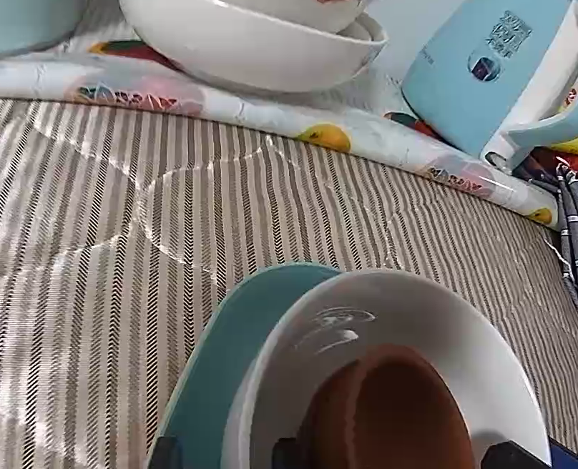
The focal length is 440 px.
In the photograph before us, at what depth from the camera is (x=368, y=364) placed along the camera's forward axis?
4.65 inches

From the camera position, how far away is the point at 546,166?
17.05 inches

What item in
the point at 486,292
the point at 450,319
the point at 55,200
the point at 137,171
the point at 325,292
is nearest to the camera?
the point at 325,292

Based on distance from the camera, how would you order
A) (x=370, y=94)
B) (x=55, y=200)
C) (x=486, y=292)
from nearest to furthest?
(x=55, y=200) < (x=486, y=292) < (x=370, y=94)

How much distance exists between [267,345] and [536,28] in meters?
0.363

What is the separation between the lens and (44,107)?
227 millimetres

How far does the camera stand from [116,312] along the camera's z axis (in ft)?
0.562

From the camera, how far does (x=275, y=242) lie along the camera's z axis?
0.758ft

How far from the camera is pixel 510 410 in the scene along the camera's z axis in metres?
0.142

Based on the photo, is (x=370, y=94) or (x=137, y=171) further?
(x=370, y=94)

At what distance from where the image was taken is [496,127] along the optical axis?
1.168 feet

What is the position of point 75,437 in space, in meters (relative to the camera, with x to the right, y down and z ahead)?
(-0.077, 0.071, 0.133)

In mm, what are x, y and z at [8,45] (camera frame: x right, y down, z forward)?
(-178, -143, 237)

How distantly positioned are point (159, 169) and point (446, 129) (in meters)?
0.270

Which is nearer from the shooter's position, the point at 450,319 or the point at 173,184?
the point at 450,319

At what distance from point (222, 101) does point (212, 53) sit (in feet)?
0.102

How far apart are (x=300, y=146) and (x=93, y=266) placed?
0.161 meters

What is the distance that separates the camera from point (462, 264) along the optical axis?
0.967ft

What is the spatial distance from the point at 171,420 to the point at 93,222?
11.5 cm

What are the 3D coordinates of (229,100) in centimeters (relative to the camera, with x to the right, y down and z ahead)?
(-3.4, -8.4, 26.2)

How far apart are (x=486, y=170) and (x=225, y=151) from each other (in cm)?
21.9

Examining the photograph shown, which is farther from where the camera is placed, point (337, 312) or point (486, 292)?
point (486, 292)

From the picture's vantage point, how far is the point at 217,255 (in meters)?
0.209
